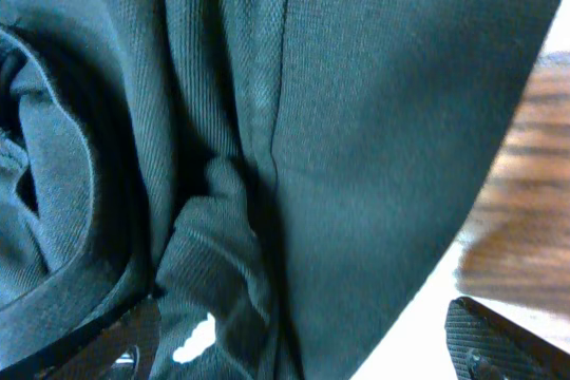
Relative to where the gripper currently aims, the small white tag @ 201,341 lies 3.6 centimetres to the left and 2.9 centimetres down.
The gap from the gripper tips to the fabric @ 231,149 is around 5.0 centimetres.
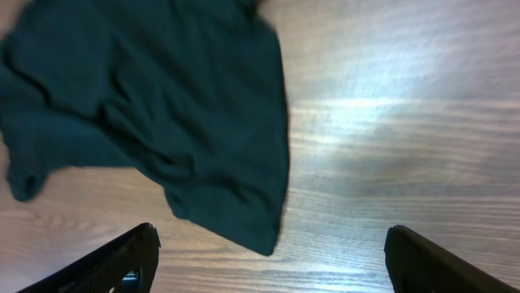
Relative to where the gripper currently aims, the fabric @ 141,70 lies 15.9 centimetres to the left and 0.6 centimetres up.
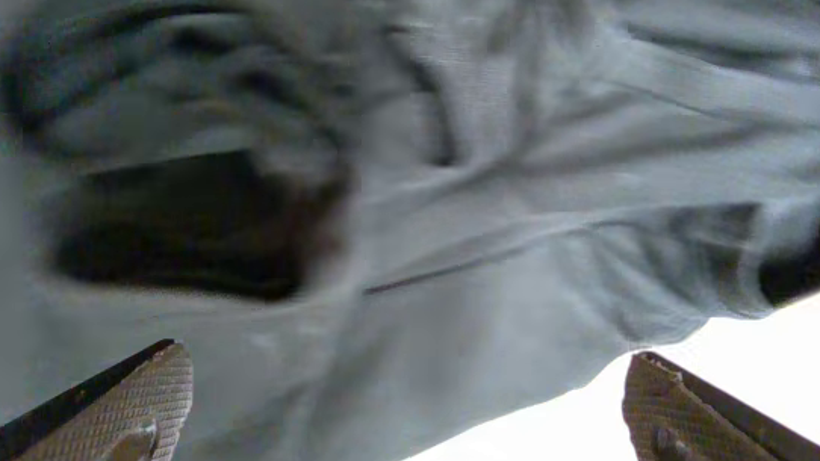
Relative to where the gripper currently aims, the fabric @ 596,85 lies 6.1 centimetres to the right and 3.4 centimetres up.
